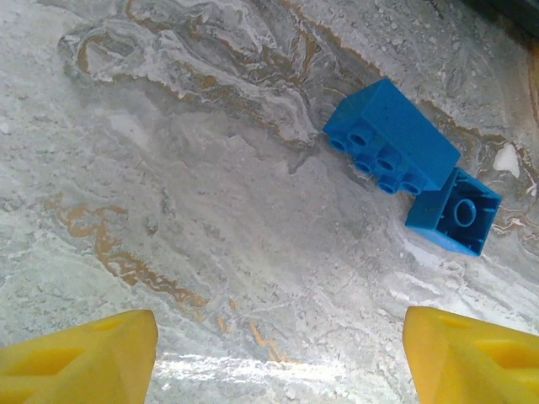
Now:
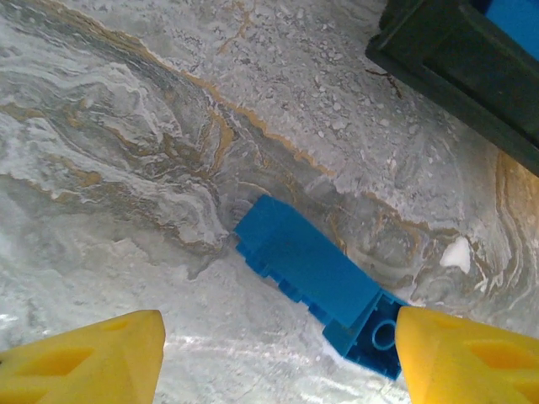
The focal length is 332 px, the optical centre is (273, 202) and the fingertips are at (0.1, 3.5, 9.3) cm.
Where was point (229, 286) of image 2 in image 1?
[322, 181]
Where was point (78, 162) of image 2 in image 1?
[198, 67]
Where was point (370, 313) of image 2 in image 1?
[451, 188]
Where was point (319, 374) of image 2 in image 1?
[404, 270]
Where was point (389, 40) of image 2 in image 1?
out of view
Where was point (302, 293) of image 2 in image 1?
[402, 156]
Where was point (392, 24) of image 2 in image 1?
out of view
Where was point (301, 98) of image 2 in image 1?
[366, 18]
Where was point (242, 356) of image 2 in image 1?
[338, 250]
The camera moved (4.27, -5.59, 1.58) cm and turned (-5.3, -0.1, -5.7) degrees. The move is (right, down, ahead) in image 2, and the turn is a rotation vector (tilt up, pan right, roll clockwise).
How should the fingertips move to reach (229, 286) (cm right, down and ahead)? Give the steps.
In image 1: (322, 181)
Lens distortion: small
Without the rotation = (322, 181) rotated by (5.3, 0.1, 5.7) degrees = (326, 155)
Disparity in y = 155 − 286 = -131 px
Pixels from centre = 155 − 202 = -47 px
Depth = (focal length × move down − pixels from centre × move ahead) / disparity = (332 × (-5.59) − (-47) × 1.58) / (-131) = (-1855.88 − (-74.26)) / (-131) = -1781.62 / (-131) = 13.6 cm
Right of the camera = (x − centre x) × depth / focal length = (229 − 273) × 13.6 / 332 = -1.8 cm
Down from the camera = (y − centre y) × depth / focal length = (286 − 202) × 13.6 / 332 = 3.4 cm
Offset = (right, down, depth) − fingertips = (-1.8, 3.4, 13.6) − (0.1, 3.5, 9.3) = (-1.9, -0.1, 4.3) cm
Between the fingers? no
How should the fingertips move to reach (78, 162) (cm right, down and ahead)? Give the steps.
In image 1: (198, 67)
Lens distortion: small
Without the rotation = (198, 67) rotated by (5.3, 0.1, 5.7) degrees = (211, 23)
Disparity in y = 23 − 162 = -139 px
Pixels from centre = 23 − 202 = -179 px
Depth = (focal length × move down − pixels from centre × move ahead) / disparity = (332 × (-5.59) − (-179) × 1.58) / (-139) = (-1855.88 − (-282.82)) / (-139) = -1573.06 / (-139) = 11.3 cm
Right of the camera = (x − centre x) × depth / focal length = (78 − 273) × 11.3 / 332 = -6.6 cm
Down from the camera = (y − centre y) × depth / focal length = (162 − 202) × 11.3 / 332 = -1.4 cm
Offset = (right, down, depth) − fingertips = (-6.6, -1.4, 11.3) − (0.1, 3.5, 9.3) = (-6.7, -4.9, 2.0) cm
Between the fingers? no
